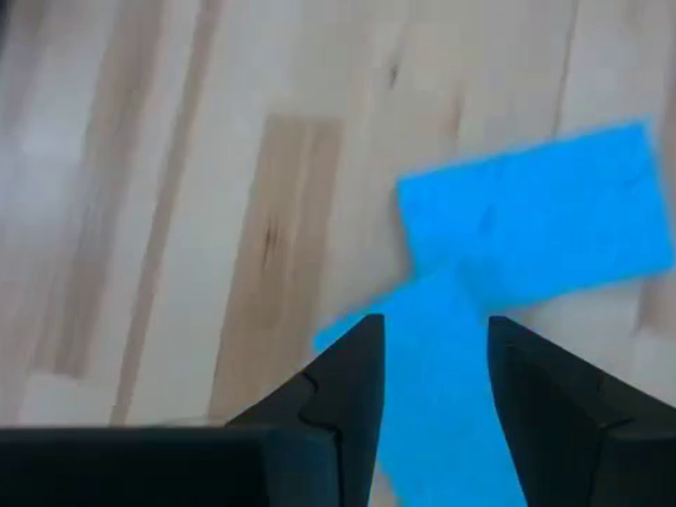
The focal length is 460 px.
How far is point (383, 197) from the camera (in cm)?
23.9
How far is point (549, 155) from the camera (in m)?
0.220
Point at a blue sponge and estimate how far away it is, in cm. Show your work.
Pixel: (544, 213)
Edge pixels: (412, 252), (659, 194)
Apparent span = sqrt((659 - 412)^2 + (252 - 194)^2) = 254 px
Physical span ≈ 11.9 cm
Depth = focal length * physical span / apparent span = 460 * 11.9 / 254 = 21.6 cm
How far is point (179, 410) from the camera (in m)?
0.237
